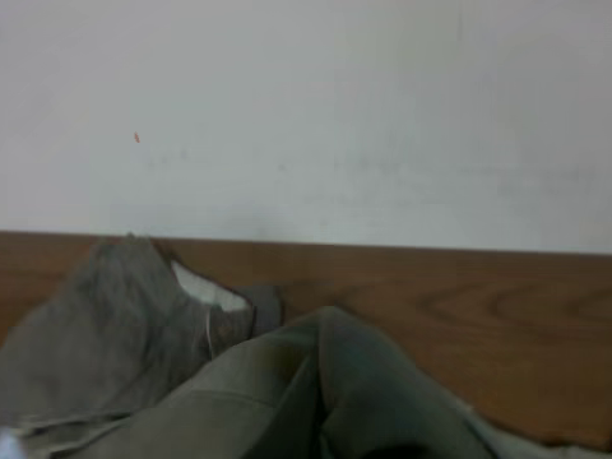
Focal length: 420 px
Let me check the distance from the point at (274, 228) to the point at (511, 219). In cm, please. Roughly is fine.
34 cm
What's the range from the camera to the point at (256, 251), in cm? Roughly is fine.
61 cm
Please tell me whether the point at (511, 219) or the point at (28, 49) is farther from the camera.
the point at (511, 219)
please estimate depth for the point at (464, 233)
In cm, please. Roughly is fine.
59 cm
Is the point at (274, 228) in excess of 86 cm from the lens? True or false?
false
Compute the depth of the point at (597, 233) in camera coordinates. In cm, please. Roughly is fine.
57 cm
